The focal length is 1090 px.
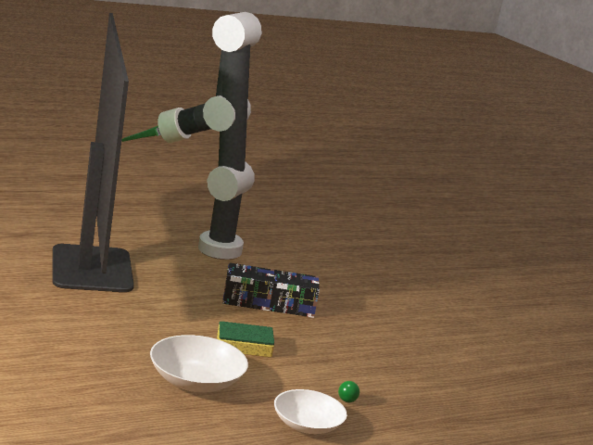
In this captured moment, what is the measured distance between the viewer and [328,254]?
8.830 ft

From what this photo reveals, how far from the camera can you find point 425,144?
3.832 metres

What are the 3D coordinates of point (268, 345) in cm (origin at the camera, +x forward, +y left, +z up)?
(211.8, 5.5, -23.9)

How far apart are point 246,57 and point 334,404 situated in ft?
2.825

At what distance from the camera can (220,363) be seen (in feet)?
6.685

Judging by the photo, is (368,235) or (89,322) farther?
(368,235)

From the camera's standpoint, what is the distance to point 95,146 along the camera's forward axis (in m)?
2.274

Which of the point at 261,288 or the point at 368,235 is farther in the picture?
the point at 368,235

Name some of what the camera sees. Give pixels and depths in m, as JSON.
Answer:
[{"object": "bowl", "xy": [198, 362], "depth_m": 2.042}, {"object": "sponge", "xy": [247, 337], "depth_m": 2.118}]

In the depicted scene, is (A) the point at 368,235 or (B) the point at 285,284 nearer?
(B) the point at 285,284

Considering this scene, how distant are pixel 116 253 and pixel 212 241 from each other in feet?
0.762

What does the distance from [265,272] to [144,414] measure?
0.574 meters

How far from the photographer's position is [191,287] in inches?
93.32

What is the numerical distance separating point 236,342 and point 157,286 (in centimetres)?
31.7

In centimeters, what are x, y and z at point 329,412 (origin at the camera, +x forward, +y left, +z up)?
(194.5, -5.9, -33.8)

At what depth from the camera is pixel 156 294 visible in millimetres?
2309

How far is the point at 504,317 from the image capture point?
2.510 m

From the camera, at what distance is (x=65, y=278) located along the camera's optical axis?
2283 millimetres
